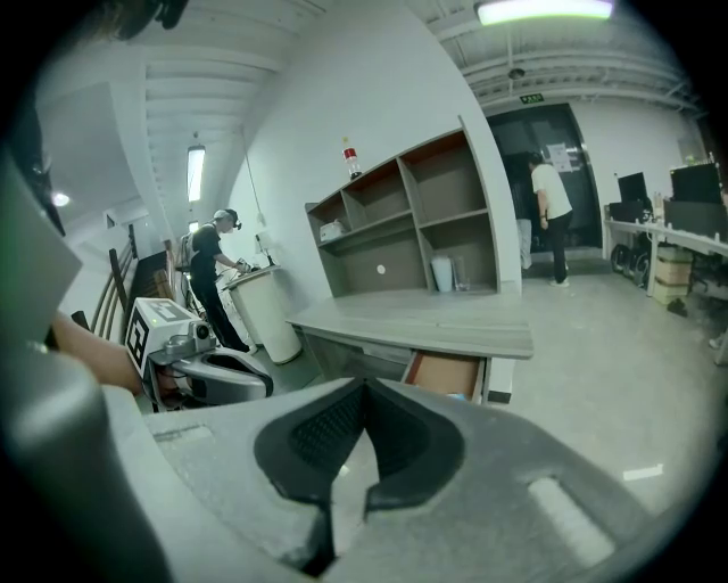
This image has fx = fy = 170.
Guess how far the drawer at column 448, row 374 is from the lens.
42.6 centimetres

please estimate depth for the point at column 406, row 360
49.9 centimetres

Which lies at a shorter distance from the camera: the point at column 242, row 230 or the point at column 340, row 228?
the point at column 340, row 228

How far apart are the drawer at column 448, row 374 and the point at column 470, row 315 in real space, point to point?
17.3 centimetres

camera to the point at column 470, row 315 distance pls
43.8 centimetres

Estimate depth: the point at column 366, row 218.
84.3 centimetres

